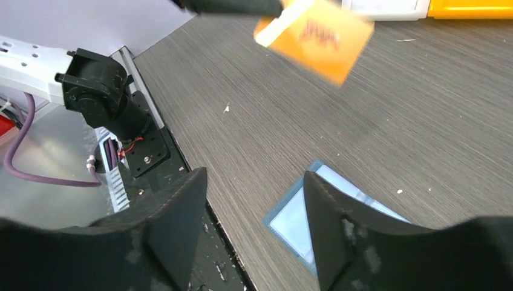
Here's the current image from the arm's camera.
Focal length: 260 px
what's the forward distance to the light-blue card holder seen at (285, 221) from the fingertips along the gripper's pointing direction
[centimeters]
About 3.8cm.
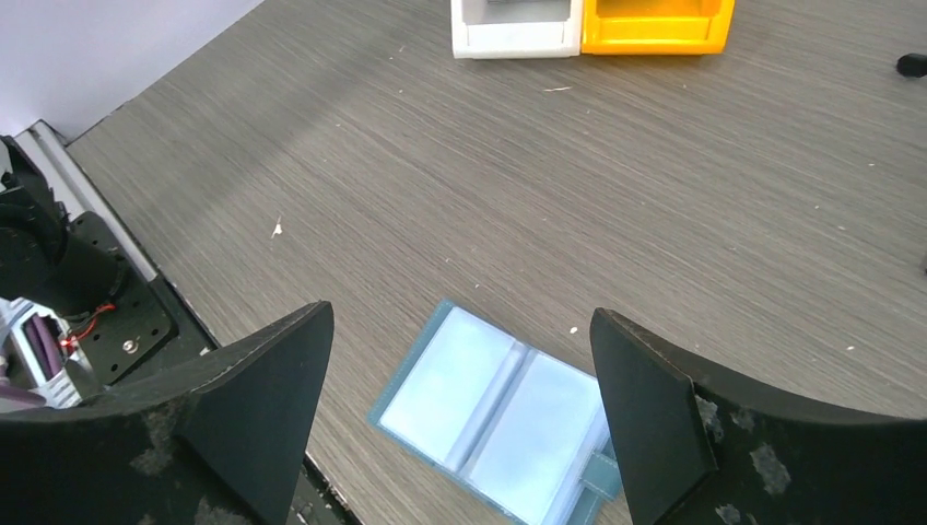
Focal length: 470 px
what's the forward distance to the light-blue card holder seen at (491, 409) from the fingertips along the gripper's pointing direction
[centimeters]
About 4.2cm.
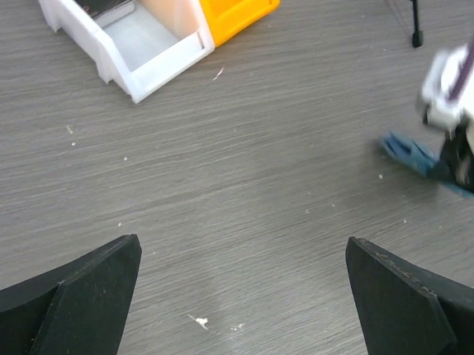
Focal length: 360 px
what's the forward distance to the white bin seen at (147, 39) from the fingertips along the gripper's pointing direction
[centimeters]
About 34.9cm.
